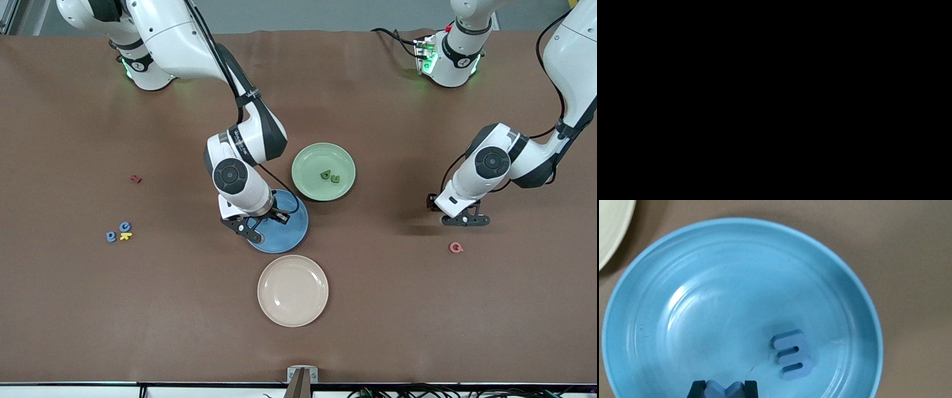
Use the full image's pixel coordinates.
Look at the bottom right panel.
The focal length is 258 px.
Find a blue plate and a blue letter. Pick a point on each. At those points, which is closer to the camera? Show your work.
Blue plate: pixel (647, 308), depth ≈ 19.6 cm
Blue letter: pixel (724, 395), depth ≈ 14.8 cm
Compare the depths: 14.8 < 19.6
Closer: blue letter
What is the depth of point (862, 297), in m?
0.163
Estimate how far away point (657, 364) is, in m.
0.211
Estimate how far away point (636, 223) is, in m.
0.190
